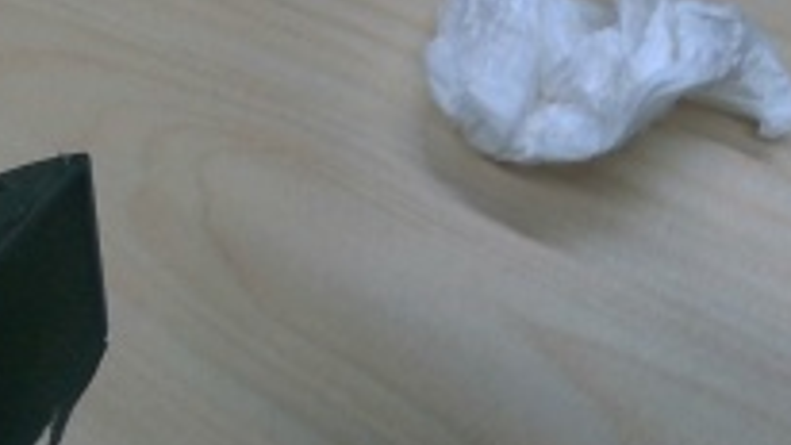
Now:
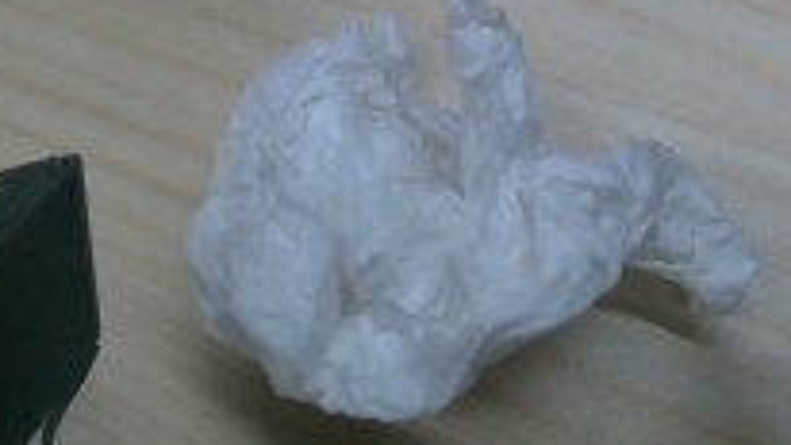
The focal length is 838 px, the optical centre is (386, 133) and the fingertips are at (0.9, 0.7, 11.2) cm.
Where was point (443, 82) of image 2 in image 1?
out of view
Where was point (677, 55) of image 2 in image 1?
out of view
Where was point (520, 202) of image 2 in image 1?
[666, 23]
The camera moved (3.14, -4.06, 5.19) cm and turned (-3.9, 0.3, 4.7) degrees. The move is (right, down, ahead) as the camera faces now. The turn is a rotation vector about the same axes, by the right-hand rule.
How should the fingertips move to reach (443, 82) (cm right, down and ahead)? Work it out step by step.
In image 1: out of view, so can't triangulate
Depth by eye ≈ 13.5 cm
Right of the camera = (x - centre x) · depth / focal length = (443 - 386) · 13.5 / 838 = 0.9 cm
Down from the camera = (y - centre y) · depth / focal length = (82 - 133) · 13.5 / 838 = -0.8 cm
Offset = (right, down, depth) - fingertips = (0.9, -0.8, 13.5) - (0.9, 0.7, 11.2) = (0.0, -1.5, 2.3) cm
Would the fingertips close on that exact spot? no
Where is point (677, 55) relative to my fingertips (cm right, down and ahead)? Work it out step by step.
In image 1: out of view, so can't triangulate
Depth by eye ≈ 13.5 cm
Right of the camera = (x - centre x) · depth / focal length = (677 - 386) · 13.5 / 838 = 4.7 cm
Down from the camera = (y - centre y) · depth / focal length = (55 - 133) · 13.5 / 838 = -1.3 cm
Offset = (right, down, depth) - fingertips = (4.7, -1.3, 13.5) - (0.9, 0.7, 11.2) = (3.8, -2.0, 2.3) cm
Would the fingertips close on that exact spot? no
